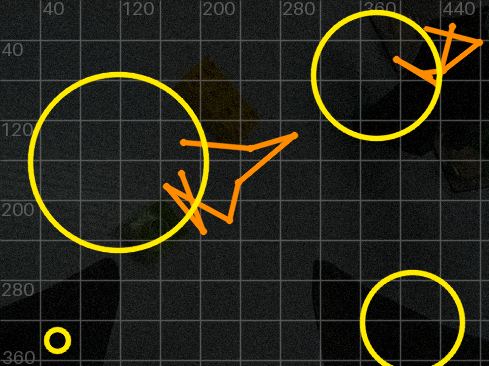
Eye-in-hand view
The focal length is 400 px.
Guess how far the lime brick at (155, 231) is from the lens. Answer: 265 millimeters
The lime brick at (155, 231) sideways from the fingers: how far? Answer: left 44 millimeters
